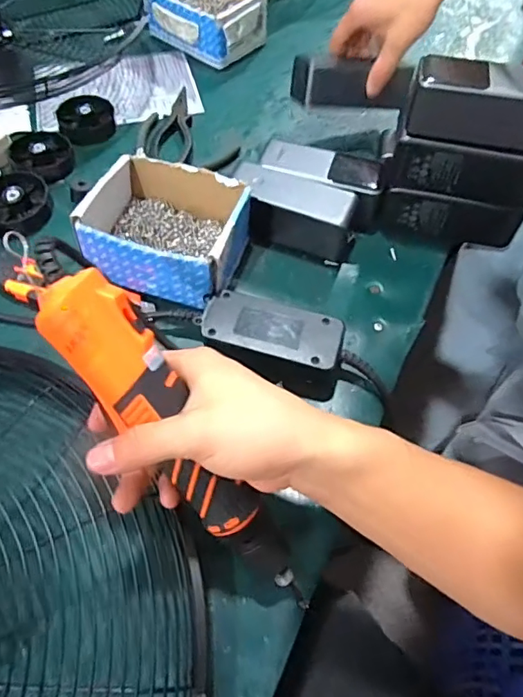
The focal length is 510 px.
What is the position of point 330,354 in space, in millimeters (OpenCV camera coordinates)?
(56, 5, 423)

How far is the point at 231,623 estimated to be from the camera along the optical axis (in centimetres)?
36.1

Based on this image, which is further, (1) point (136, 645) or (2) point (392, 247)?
(2) point (392, 247)

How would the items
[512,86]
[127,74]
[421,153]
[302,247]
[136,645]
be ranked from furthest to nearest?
[127,74], [302,247], [421,153], [512,86], [136,645]

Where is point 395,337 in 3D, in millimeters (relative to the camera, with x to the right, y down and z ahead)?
(121, -11, 470)

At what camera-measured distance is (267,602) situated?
1.206 ft

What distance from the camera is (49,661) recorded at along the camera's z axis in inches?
13.58

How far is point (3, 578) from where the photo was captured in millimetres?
366

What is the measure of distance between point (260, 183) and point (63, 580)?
0.375 meters

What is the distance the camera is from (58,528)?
1.260 ft

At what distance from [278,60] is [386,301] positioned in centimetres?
42.3

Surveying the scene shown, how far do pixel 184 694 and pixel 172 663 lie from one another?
0.74 inches

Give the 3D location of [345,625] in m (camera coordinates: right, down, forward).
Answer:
(0.079, 0.262, 0.506)

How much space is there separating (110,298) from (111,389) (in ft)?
0.168

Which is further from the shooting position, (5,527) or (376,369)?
(376,369)

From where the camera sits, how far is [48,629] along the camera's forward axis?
1.162 feet

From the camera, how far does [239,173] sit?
499 mm

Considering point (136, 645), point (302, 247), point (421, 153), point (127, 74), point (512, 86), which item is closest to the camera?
point (136, 645)

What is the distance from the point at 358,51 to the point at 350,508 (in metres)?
0.516

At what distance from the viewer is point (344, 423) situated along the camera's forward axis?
30.1 centimetres

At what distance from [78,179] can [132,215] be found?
0.259ft

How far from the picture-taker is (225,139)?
59.9cm

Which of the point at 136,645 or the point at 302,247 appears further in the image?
the point at 302,247
